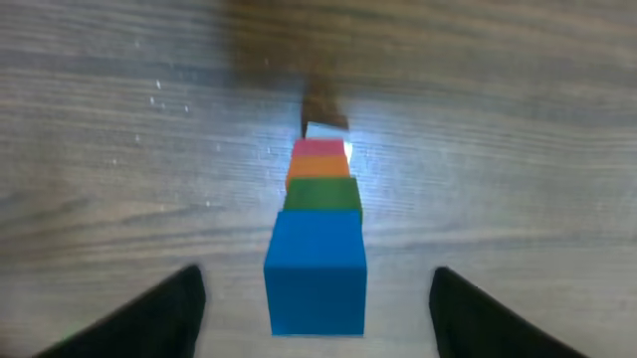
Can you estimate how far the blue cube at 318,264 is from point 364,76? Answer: About 13.5 cm.
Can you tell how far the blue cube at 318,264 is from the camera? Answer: About 8.3 cm.
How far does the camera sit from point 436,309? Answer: About 8.8 cm.
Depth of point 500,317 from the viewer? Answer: About 6.5 cm.
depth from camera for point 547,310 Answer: About 25.7 cm.
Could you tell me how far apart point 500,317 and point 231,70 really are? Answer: About 17.5 cm.
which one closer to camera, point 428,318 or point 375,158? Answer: Point 375,158.
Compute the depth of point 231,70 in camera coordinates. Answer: About 18.7 cm.
